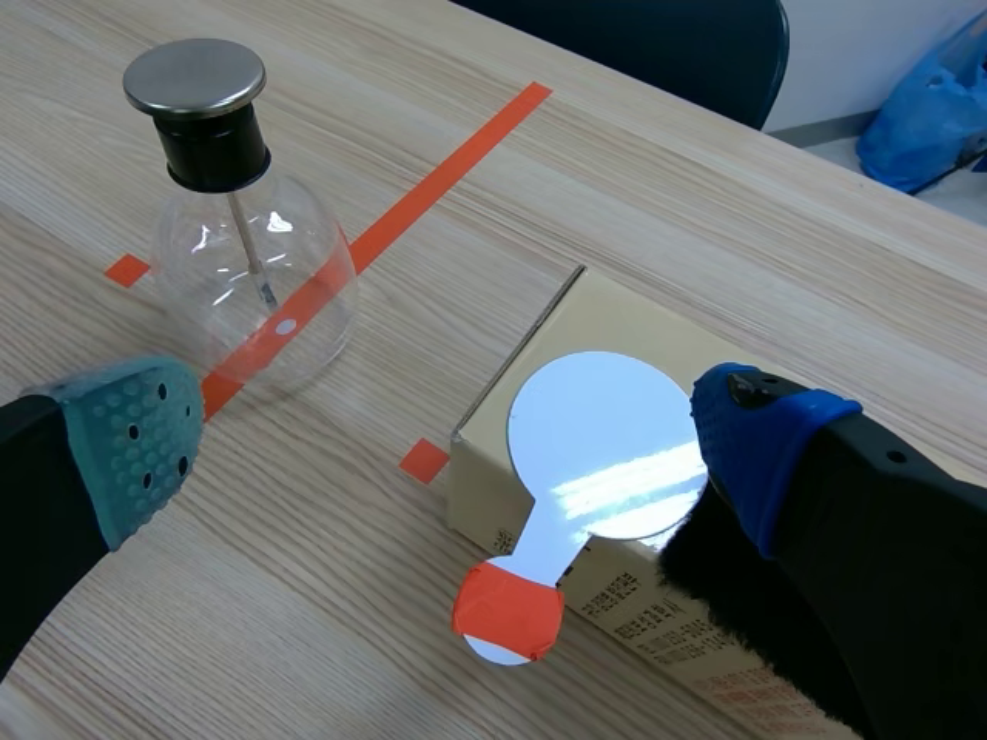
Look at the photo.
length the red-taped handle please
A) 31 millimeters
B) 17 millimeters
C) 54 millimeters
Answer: A) 31 millimeters
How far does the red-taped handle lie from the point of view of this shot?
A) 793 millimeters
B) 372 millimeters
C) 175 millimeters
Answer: C) 175 millimeters
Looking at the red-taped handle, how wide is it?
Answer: 20 millimeters.
